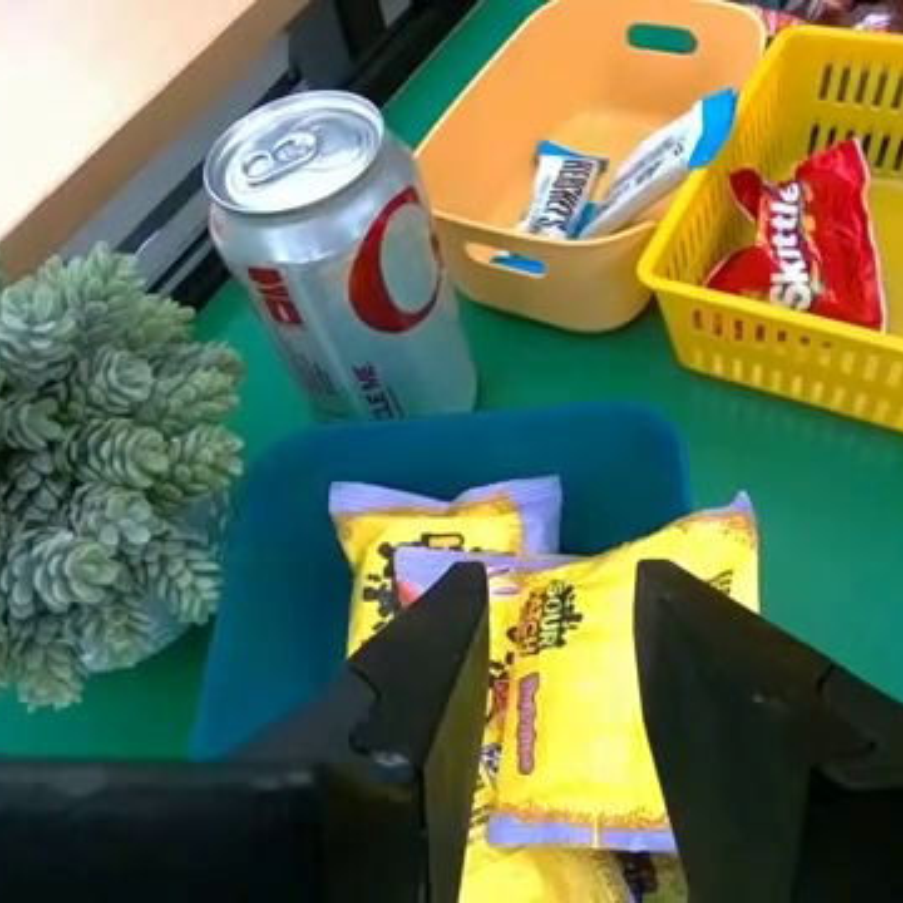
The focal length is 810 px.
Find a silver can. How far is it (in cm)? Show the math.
Location: (324, 237)
Opposite edges: (249, 291), (434, 236)
Size in pixels = √((434 − 249)² + (291 − 236)²) = 193 px
Actual size ≈ 5.7 cm
Depth = focal length × actual size ÷ size in pixels = 810 × 5.7 ÷ 193 = 23.9 cm
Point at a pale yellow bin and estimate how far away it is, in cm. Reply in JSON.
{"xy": [580, 89], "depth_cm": 39.0}
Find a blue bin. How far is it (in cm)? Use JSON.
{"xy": [613, 452], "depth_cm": 23.9}
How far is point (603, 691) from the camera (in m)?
0.195
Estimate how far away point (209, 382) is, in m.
0.241
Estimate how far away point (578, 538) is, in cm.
26.4
